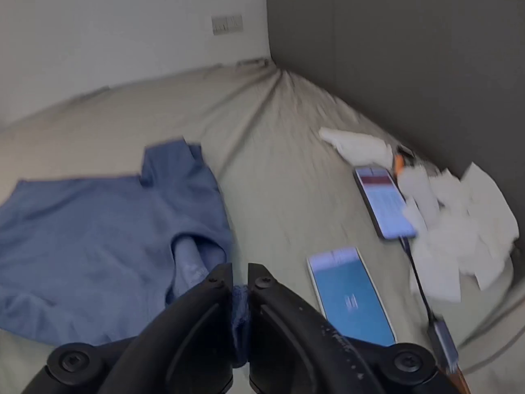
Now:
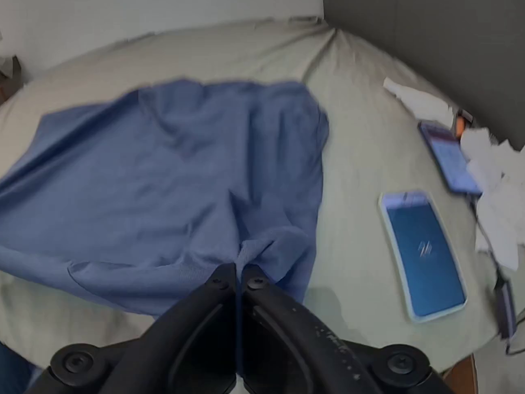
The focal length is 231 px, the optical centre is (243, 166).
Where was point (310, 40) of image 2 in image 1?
[255, 89]
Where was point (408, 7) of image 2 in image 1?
[345, 47]
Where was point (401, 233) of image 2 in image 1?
[328, 291]
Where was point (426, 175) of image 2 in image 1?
[358, 227]
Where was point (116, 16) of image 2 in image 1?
[72, 69]
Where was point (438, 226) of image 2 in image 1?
[366, 278]
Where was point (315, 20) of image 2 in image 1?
[262, 62]
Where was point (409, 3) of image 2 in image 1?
[346, 43]
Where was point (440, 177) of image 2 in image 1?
[373, 226]
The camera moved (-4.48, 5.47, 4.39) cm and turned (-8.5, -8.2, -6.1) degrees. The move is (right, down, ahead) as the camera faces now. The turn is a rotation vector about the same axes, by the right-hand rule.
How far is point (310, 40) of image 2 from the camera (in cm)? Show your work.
Same point in image 1: (255, 89)
Lens distortion: too large to triangulate
Estimated depth ~ 74.8 cm
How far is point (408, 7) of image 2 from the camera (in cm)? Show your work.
Same point in image 1: (345, 47)
Lens distortion: too large to triangulate
Estimated depth ~ 43.9 cm
